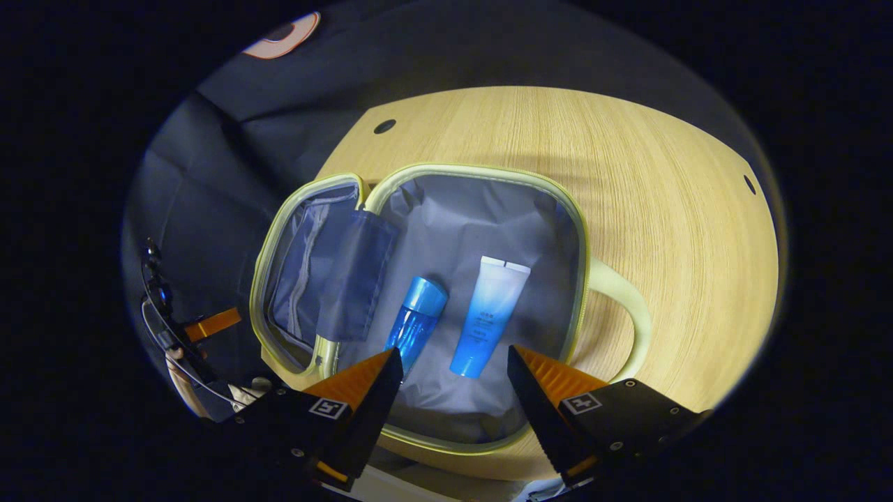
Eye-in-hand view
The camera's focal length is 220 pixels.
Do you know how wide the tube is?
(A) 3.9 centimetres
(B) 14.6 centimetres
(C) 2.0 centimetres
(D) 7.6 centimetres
(A)
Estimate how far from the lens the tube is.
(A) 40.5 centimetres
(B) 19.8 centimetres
(B)
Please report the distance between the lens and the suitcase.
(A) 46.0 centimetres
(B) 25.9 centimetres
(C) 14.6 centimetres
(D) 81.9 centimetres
(B)
